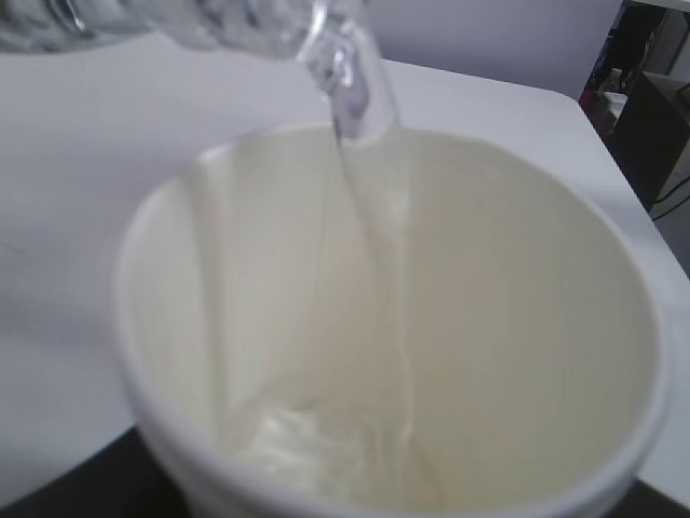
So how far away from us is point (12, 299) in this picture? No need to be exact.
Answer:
The depth is 24 cm.
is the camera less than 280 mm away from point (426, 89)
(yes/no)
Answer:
no
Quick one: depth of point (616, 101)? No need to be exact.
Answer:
I'd estimate 179 cm.
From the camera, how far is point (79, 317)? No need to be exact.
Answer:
I'd say 24 cm.
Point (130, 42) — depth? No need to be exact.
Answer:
Estimated at 53 cm.
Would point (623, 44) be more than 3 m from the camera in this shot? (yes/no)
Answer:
no
